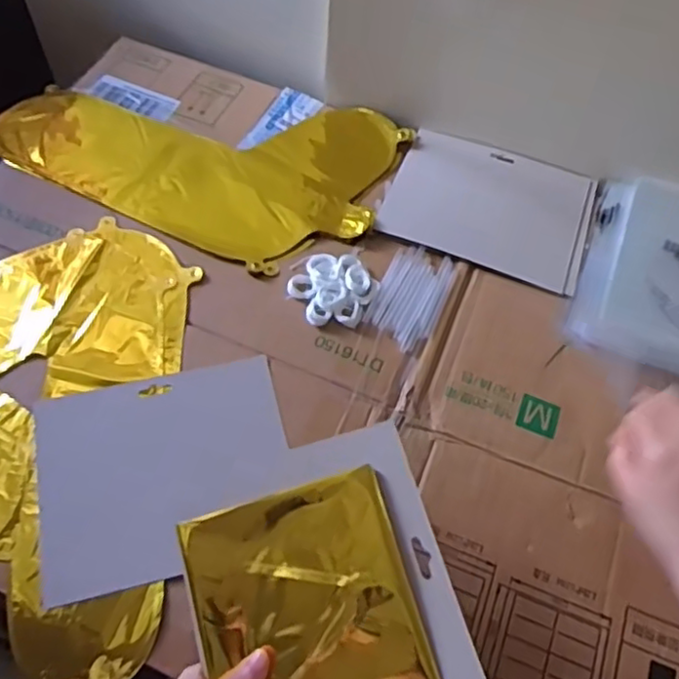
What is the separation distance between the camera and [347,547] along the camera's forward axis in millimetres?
440

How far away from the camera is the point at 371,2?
2.122 feet

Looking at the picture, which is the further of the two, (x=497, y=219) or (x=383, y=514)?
(x=497, y=219)

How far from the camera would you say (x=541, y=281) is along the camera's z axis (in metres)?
0.648

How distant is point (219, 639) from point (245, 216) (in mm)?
393

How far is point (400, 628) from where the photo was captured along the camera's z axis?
418mm

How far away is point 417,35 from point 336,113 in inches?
4.99

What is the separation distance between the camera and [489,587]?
507 mm

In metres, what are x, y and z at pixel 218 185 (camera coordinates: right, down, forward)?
(-0.124, -0.157, 0.684)

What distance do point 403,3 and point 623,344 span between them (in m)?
0.387

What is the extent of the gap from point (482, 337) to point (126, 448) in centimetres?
32.6

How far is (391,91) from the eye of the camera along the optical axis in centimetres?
72.3

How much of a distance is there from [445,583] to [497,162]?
0.469m

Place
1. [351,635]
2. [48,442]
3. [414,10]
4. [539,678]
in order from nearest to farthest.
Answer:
[351,635] < [539,678] < [48,442] < [414,10]

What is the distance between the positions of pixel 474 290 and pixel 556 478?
0.190 m

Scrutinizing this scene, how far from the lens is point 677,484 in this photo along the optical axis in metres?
0.413

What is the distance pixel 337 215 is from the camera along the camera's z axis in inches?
26.15

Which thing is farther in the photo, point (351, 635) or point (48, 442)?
point (48, 442)

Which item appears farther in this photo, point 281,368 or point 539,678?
point 281,368

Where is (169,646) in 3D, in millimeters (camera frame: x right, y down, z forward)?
(-121, 218, 474)

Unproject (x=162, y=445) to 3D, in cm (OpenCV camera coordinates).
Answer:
(-14.7, 8.8, 55.3)

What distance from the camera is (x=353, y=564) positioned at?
436 millimetres

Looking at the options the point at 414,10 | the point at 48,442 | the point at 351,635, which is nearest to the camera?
the point at 351,635
